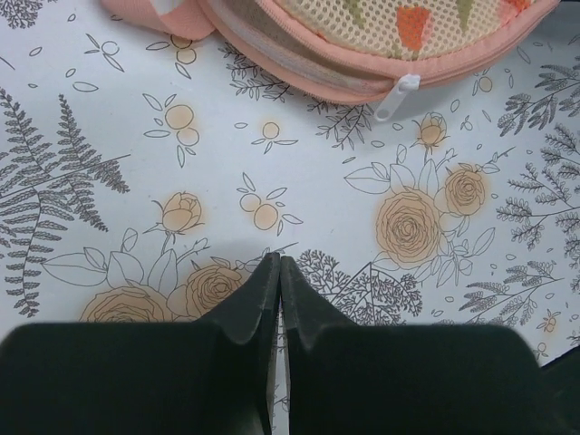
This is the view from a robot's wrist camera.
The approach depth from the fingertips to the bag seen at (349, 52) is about 6.1 cm.
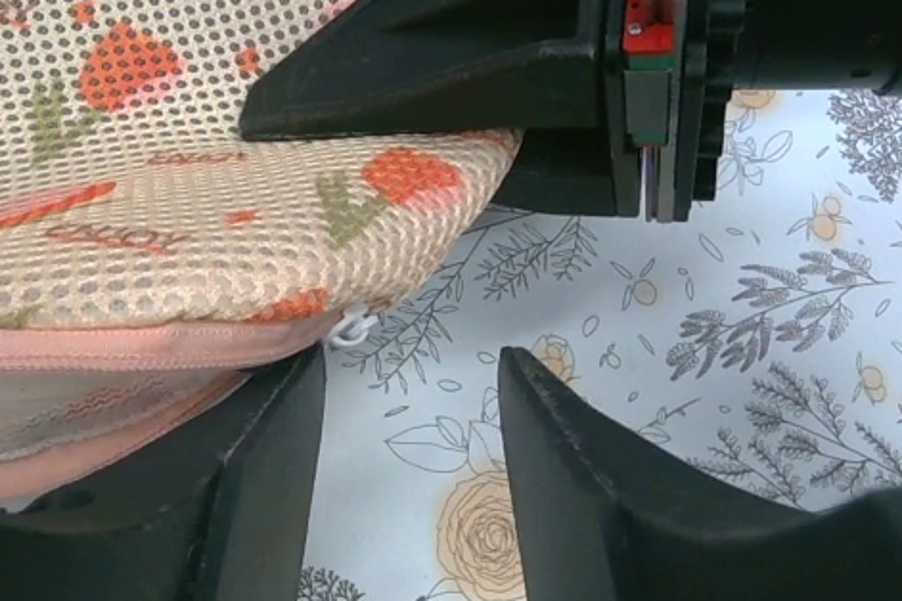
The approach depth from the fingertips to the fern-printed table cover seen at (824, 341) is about 7.8 cm.
